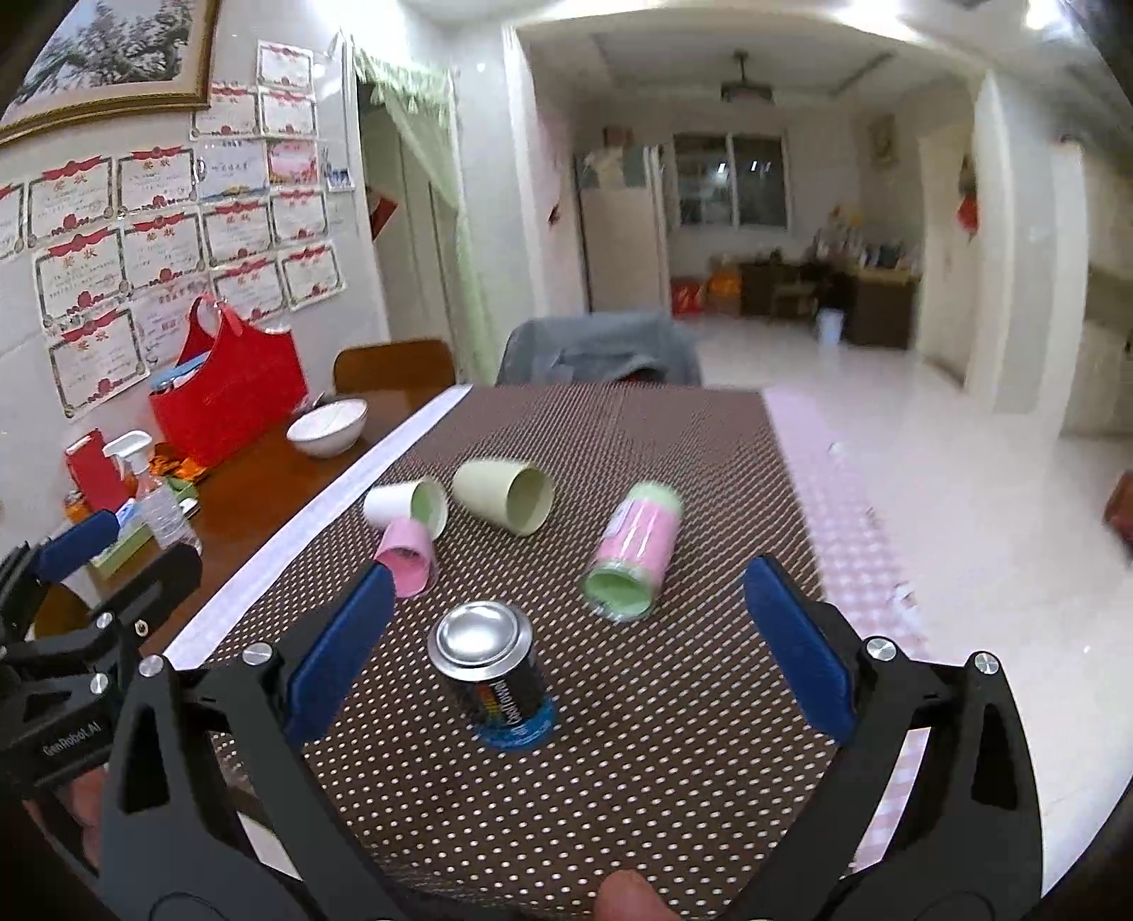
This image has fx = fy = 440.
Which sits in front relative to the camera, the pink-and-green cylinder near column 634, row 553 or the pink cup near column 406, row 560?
the pink-and-green cylinder

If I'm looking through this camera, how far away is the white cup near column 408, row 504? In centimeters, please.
45.9cm

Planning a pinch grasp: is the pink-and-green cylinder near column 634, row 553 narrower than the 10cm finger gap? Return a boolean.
true

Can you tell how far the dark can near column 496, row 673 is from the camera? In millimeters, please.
216mm

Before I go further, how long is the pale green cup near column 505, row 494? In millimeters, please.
121mm

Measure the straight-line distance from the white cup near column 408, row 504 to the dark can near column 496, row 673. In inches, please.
11.2in

